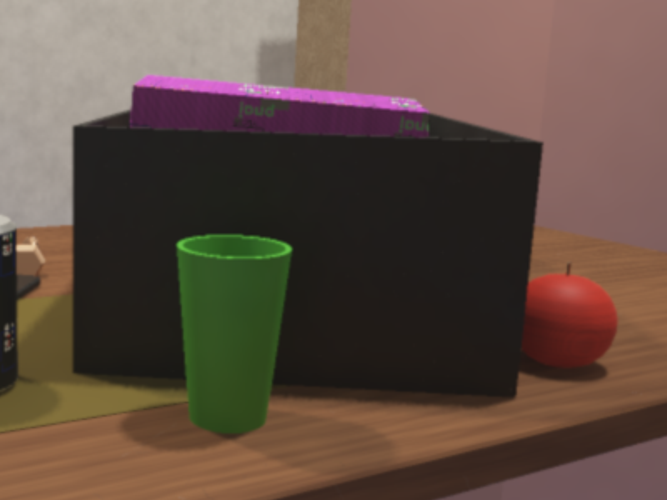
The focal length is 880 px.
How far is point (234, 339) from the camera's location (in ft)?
1.643

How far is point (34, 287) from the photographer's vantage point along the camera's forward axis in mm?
798

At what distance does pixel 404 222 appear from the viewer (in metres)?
0.587

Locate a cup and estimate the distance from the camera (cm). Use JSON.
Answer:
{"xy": [230, 327], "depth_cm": 49.9}

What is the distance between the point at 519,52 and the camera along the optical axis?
1.604 m

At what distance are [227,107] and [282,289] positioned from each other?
0.534 feet

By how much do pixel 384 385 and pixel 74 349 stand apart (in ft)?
0.696

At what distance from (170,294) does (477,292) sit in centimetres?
20.2

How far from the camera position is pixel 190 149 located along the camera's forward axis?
566 millimetres

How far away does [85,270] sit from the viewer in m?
0.577

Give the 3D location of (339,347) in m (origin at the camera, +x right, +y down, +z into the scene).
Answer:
(0.003, 0.065, 0.600)

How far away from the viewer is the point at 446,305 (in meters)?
0.600

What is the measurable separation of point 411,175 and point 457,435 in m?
0.164

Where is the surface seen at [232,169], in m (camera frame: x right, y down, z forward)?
(-0.065, -0.053, 0.571)

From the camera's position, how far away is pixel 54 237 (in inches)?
41.44
